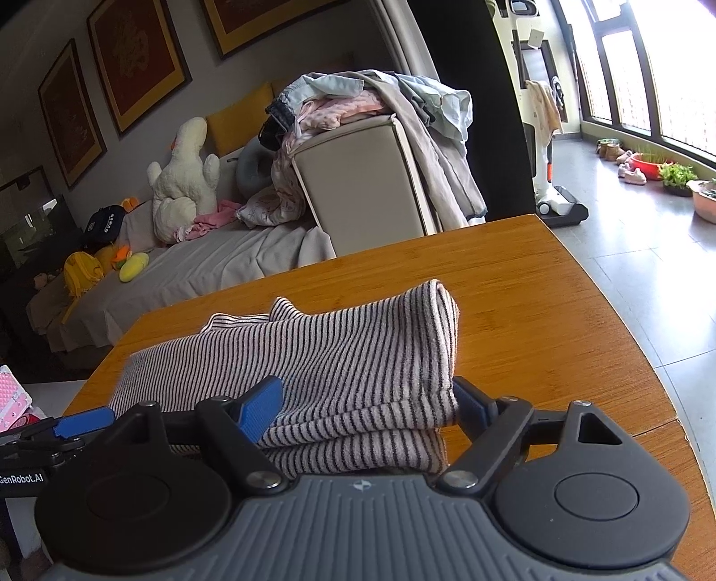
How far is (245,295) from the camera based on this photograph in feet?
1.24

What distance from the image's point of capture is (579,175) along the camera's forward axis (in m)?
1.83

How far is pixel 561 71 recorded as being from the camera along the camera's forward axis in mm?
2425

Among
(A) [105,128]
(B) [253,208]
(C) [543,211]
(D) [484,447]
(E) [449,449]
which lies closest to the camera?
(D) [484,447]

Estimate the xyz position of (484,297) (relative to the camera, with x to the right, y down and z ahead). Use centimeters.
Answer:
(8.9, -0.4, 23.0)

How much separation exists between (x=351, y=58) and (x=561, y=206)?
1.15 m

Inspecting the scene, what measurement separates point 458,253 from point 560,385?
17.2 centimetres

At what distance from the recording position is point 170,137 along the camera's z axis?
59.05 inches

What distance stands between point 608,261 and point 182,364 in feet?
4.48

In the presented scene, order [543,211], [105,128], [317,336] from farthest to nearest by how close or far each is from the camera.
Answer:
[105,128], [543,211], [317,336]

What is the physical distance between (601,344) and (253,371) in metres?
0.20

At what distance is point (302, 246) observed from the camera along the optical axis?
767 mm

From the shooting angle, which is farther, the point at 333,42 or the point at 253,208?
the point at 333,42

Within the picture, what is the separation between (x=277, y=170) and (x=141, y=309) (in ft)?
2.48

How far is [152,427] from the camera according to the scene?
2.73 inches

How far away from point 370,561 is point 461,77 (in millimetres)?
1197

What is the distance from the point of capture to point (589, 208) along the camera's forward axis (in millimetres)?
1406

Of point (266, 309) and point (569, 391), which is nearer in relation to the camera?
point (569, 391)

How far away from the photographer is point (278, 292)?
0.35 meters

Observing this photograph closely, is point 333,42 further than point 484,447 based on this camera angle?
Yes

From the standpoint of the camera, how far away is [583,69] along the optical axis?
7.336 ft

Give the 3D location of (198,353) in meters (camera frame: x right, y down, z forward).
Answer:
(-0.101, 0.031, 0.187)

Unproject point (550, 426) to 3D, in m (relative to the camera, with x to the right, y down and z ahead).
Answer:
(0.054, 0.035, 0.080)
